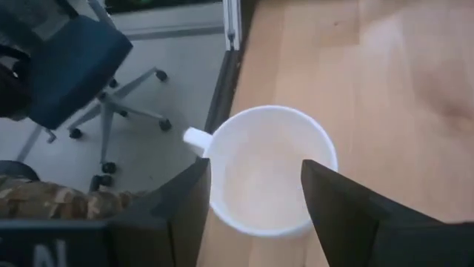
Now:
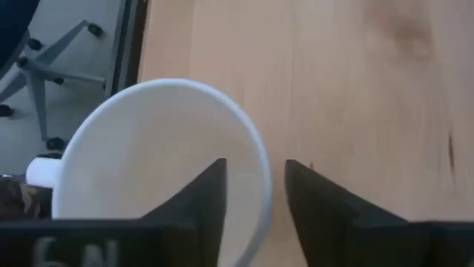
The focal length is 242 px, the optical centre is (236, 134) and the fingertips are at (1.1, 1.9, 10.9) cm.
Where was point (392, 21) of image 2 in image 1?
[440, 100]
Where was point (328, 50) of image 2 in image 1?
[384, 117]
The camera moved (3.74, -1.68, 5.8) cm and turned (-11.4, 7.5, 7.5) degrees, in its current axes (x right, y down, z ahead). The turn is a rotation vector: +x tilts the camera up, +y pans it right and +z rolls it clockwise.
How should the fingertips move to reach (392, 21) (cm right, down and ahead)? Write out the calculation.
Same point in image 1: (440, 100)
Lens distortion: small
Corrected for the turn = (440, 100) rotated by (11.4, -7.5, -7.5) degrees = (392, 31)
Parallax in y = 31 − 21 = 10 px
Pixels from centre = 31 − 134 = -103 px
Depth = (focal length × move down − pixels from centre × move ahead) / parallax = (242 × (-1.68) − (-103) × 5.8) / 10 = (-406.56 − (-597.4)) / 10 = 190.84 / 10 = 19.1 cm
Right of the camera ≈ 12.5 cm
Down from the camera ≈ -9.0 cm
Offset = (right, down, depth) − fingertips = (12.5, -9.0, 19.1) − (1.1, 1.9, 10.9) = (11.4, -10.9, 8.2) cm
Between the fingers? no
